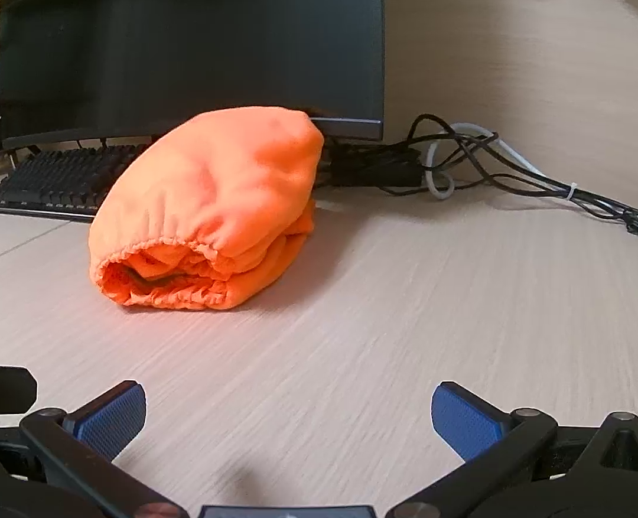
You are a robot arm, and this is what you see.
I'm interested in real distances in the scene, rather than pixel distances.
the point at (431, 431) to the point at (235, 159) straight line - 24 cm.
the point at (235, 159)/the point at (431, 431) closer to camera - The point at (431, 431).
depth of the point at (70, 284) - 38 cm.
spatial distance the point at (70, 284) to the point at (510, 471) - 40 cm.
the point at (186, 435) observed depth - 21 cm.
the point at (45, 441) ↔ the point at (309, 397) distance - 18 cm.
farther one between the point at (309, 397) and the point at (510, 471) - The point at (309, 397).
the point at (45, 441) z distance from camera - 8 cm.
